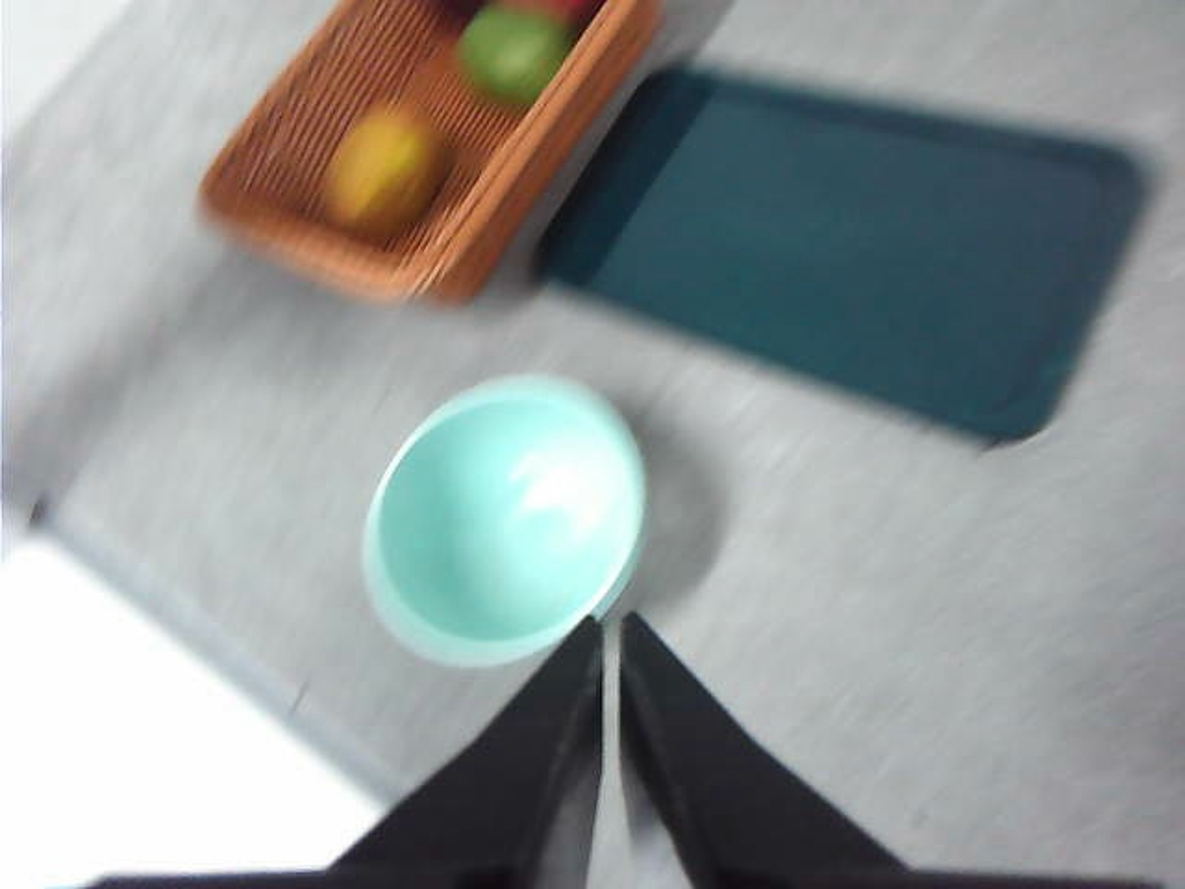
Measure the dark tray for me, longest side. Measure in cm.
26.8 cm
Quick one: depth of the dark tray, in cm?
40.4 cm
